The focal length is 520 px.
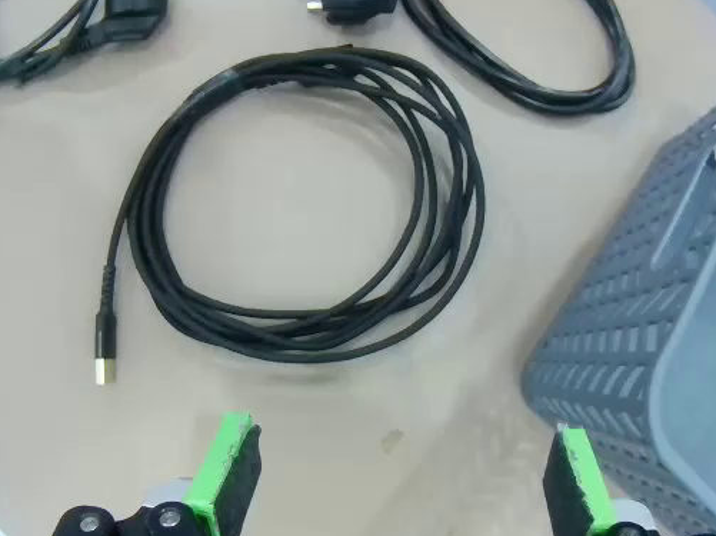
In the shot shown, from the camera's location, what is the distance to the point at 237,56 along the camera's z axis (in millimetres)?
266

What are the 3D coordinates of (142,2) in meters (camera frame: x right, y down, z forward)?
(-0.115, -0.144, 0.238)

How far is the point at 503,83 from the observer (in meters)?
0.271

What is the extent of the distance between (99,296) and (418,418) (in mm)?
168

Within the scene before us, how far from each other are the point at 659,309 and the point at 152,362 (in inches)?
8.56

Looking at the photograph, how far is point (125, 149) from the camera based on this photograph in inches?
9.87

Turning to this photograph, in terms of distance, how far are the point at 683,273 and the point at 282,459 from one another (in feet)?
0.620

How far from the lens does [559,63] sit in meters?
0.286

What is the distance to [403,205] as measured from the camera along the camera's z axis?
26.0 cm

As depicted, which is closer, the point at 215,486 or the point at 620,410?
the point at 215,486

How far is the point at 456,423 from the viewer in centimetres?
24.4

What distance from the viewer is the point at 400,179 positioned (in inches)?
10.32

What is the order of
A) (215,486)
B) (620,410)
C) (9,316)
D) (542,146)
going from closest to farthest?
(215,486)
(620,410)
(9,316)
(542,146)

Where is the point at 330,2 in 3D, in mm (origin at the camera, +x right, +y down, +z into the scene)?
(-14, -139, 247)

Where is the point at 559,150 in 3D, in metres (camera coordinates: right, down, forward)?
(0.114, -0.067, 0.275)

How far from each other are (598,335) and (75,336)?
0.241 metres

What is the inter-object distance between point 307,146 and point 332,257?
0.059 meters

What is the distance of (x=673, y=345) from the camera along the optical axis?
133 mm

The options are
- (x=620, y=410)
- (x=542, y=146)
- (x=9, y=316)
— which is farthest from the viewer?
(x=542, y=146)

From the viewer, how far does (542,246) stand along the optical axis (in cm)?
26.4

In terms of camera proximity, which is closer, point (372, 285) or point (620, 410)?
point (620, 410)

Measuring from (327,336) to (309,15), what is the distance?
0.182 metres
